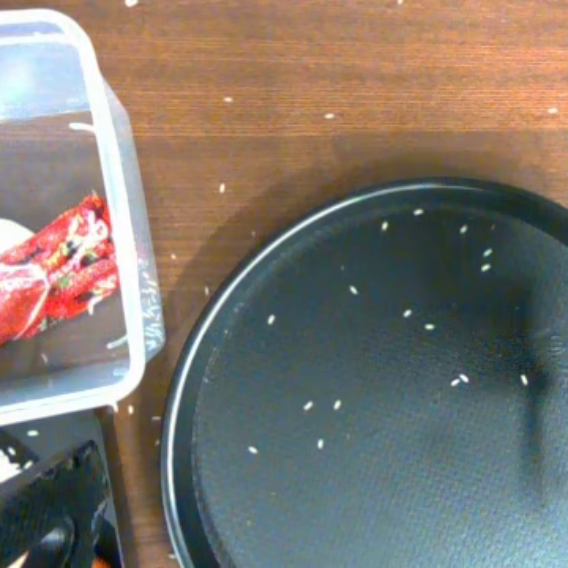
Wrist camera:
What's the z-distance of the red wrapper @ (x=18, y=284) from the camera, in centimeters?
31
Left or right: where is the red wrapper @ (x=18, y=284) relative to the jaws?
left
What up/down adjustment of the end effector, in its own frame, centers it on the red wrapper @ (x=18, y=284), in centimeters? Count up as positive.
-6
